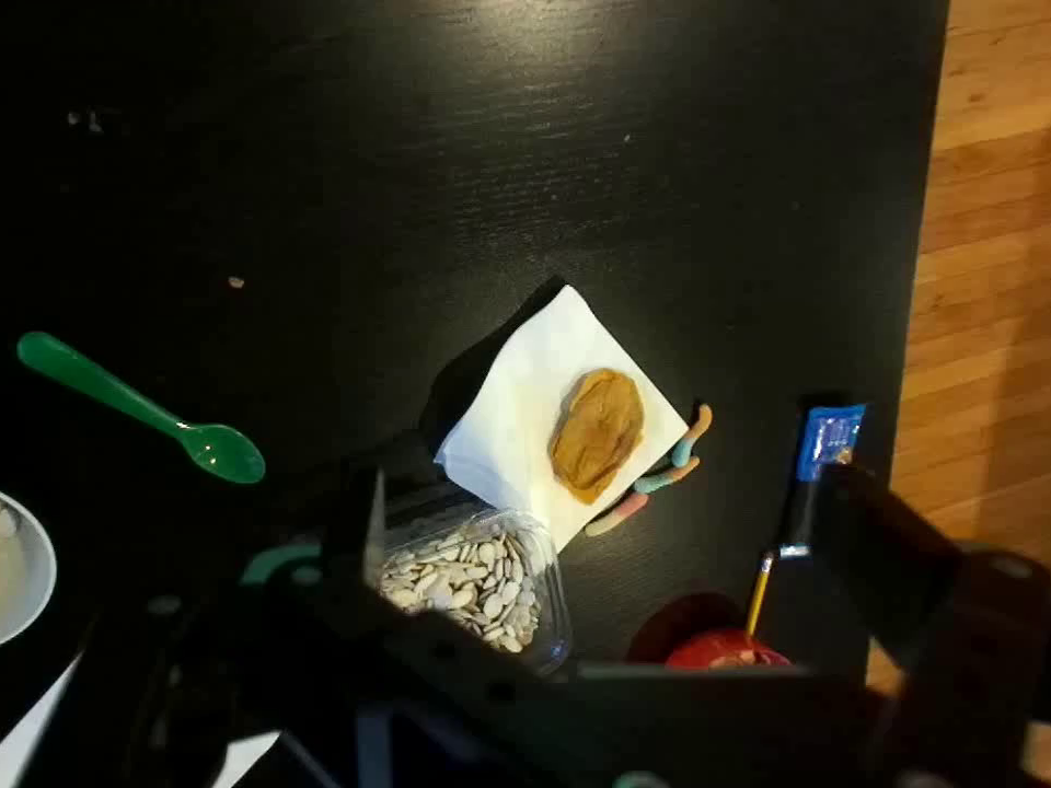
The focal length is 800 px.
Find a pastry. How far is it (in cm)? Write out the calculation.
Pixel: (597, 435)
Edge pixels: (558, 480), (631, 380)
Span in the image = √((631 - 558)² + (480 - 380)²) = 124 px
Actual span ≈ 8.9 cm
Distance from the camera = focal length × actual span / span in the image = 800 × 8.9 / 124 = 57.4 cm
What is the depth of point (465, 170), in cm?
48.8
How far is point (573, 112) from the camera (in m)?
0.492
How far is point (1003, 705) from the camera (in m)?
0.082
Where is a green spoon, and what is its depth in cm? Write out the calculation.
Pixel: (128, 398)
Edge pixels: (16, 345), (264, 473)
Span in the image = √((264 - 16)² + (473 - 345)²) = 279 px
Actual span ≈ 16.4 cm
Distance from the camera = focal length × actual span / span in the image = 800 × 16.4 / 279 = 47.0 cm
